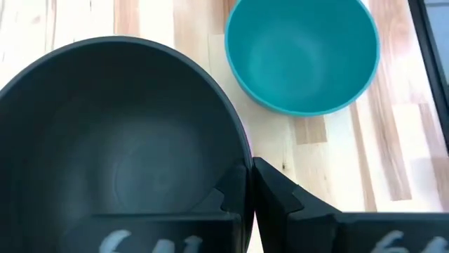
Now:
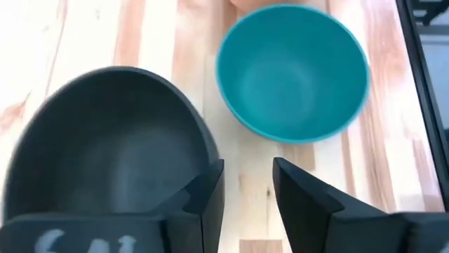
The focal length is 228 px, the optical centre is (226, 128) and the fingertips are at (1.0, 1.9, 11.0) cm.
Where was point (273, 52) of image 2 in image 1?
[280, 24]
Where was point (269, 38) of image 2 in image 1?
[275, 9]
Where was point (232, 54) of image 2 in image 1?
[240, 27]
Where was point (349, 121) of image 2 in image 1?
[359, 94]
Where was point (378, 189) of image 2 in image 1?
[388, 155]
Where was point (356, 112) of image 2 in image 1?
[366, 84]
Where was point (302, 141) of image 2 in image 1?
[313, 114]
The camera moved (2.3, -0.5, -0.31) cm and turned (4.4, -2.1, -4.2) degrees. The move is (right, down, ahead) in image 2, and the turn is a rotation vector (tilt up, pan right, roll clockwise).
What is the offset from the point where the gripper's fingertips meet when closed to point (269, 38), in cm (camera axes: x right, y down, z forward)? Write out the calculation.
In image 1: (275, 9)
Lens distortion: small
Without the rotation = (275, 9) rotated by (-4.4, 2.1, 4.2) degrees = (290, 34)
Parallax in x = 290 - 269 = 21 px
Pixels from centre = 290 - 226 = 64 px
Depth = (focal length * move right - pixels from centre * move ahead) / parallax = (228 * 2.3 - 64 * (-0.31)) / 21 = (524.4 - (-19.84)) / 21 = 544.24 / 21 = 25.9 cm
Right of the camera ≈ 4.8 cm
Down from the camera ≈ -10.4 cm
Offset = (right, down, depth) - fingertips = (4.8, -10.4, 25.9) - (1.0, 1.9, 11.0) = (3.8, -12.3, 14.9) cm
Would the fingertips close on that exact spot? no
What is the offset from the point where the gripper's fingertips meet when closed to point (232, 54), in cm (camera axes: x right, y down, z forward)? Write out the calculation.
In image 1: (240, 27)
Lens distortion: small
Without the rotation = (240, 27) rotated by (-4.4, 2.1, 4.2) degrees = (254, 49)
Parallax in x = 254 - 232 = 22 px
Pixels from centre = 254 - 226 = 28 px
Depth = (focal length * move right - pixels from centre * move ahead) / parallax = (228 * 2.3 - 28 * (-0.31)) / 22 = (524.4 - (-8.68)) / 22 = 533.08 / 22 = 24.2 cm
Right of the camera = (x - centre x) * depth / focal length = (232 - 226) * 24.2 / 228 = 0.6 cm
Down from the camera = (y - centre y) * depth / focal length = (54 - 128) * 24.2 / 228 = -7.9 cm
Offset = (right, down, depth) - fingertips = (0.6, -7.9, 24.2) - (1.0, 1.9, 11.0) = (-0.4, -9.8, 13.2) cm
Would the fingertips close on that exact spot? no
